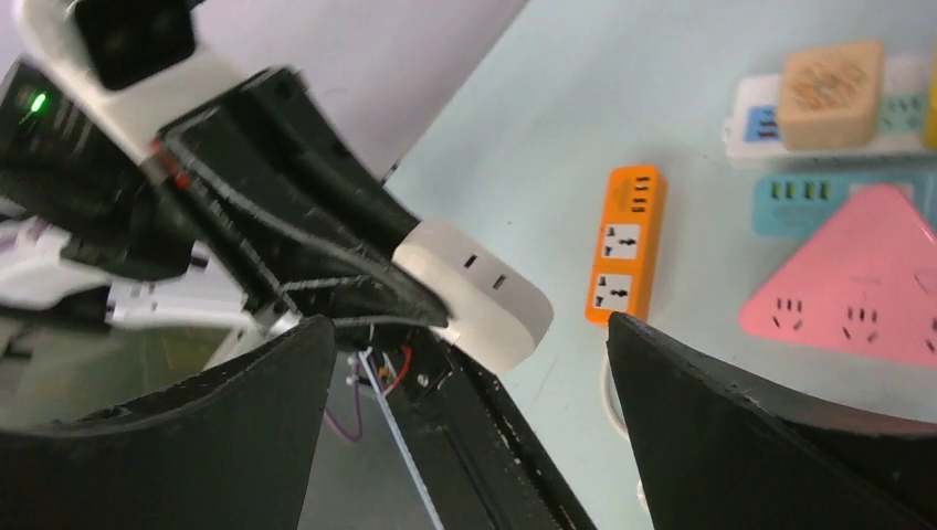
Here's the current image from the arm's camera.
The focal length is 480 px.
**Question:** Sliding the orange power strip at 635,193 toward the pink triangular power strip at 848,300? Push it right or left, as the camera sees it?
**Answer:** Right.

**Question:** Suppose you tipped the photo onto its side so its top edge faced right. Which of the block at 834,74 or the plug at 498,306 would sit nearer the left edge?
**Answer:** The plug.

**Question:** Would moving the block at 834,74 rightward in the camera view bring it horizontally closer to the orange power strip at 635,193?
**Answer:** No.

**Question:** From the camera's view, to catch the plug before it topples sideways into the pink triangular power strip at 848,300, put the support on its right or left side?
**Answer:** Right.

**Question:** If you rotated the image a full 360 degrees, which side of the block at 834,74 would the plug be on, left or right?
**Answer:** Left.

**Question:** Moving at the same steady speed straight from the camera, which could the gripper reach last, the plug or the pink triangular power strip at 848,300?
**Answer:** The pink triangular power strip.

